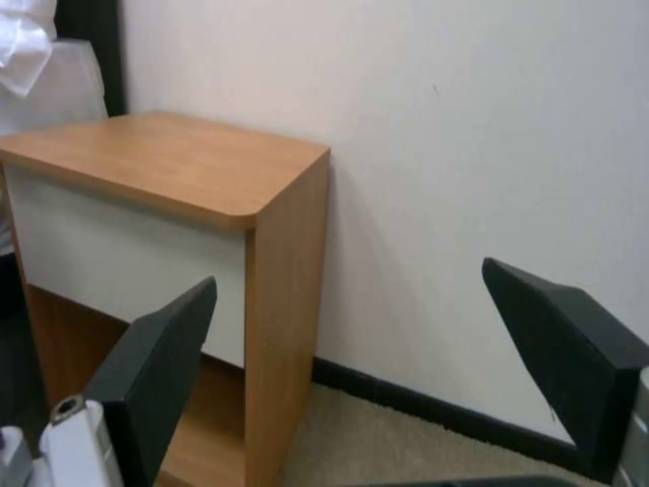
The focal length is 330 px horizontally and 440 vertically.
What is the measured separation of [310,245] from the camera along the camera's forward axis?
588mm

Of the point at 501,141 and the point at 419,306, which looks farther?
the point at 419,306

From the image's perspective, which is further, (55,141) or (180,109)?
(180,109)

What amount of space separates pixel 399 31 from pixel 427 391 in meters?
0.560

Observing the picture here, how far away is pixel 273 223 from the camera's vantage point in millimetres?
396

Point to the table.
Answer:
(169,155)

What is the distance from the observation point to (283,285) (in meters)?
0.474

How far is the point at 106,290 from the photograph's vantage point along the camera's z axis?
44.7cm

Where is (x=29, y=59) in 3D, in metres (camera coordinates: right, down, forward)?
(-0.460, -0.217, 0.510)

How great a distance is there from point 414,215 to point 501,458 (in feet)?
1.464

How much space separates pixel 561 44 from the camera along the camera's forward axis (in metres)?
0.498

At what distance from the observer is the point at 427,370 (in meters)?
0.722

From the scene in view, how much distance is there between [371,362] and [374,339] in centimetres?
5.1

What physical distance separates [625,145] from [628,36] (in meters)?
0.120

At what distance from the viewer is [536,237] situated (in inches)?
22.97

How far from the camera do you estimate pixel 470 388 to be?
2.315 feet

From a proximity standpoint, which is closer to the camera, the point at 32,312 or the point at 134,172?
the point at 134,172

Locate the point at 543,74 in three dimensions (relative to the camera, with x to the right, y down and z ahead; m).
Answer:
(0.348, -0.201, 0.515)
